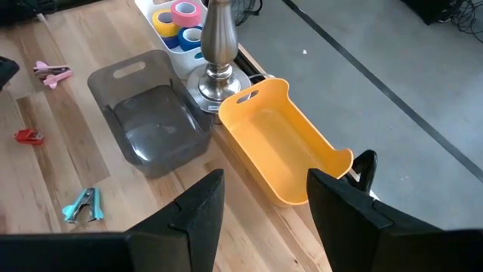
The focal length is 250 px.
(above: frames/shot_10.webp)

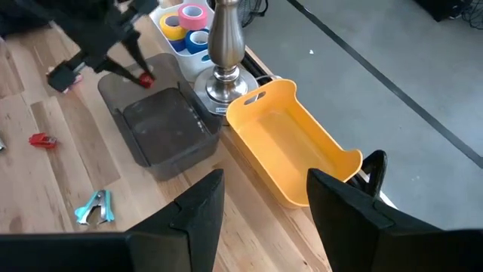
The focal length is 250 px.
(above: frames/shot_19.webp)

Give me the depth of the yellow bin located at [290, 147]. 453 millimetres.
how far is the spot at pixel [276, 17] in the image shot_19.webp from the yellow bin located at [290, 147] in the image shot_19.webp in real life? 1878 millimetres.
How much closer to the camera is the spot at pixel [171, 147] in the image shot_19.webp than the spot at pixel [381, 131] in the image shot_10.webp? 1146 millimetres.
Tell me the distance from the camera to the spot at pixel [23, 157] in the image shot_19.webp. 410 millimetres.
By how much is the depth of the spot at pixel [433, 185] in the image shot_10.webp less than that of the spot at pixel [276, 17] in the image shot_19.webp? 593 millimetres.
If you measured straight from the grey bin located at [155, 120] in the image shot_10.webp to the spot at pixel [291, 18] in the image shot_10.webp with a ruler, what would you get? 1939 millimetres.
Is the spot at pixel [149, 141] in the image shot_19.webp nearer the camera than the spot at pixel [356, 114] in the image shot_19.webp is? Yes.
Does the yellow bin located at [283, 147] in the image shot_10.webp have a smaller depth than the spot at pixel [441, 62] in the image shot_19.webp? Yes.
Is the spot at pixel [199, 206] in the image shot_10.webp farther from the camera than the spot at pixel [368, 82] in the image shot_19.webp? No.
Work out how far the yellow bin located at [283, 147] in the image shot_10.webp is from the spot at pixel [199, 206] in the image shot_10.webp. 393 millimetres.
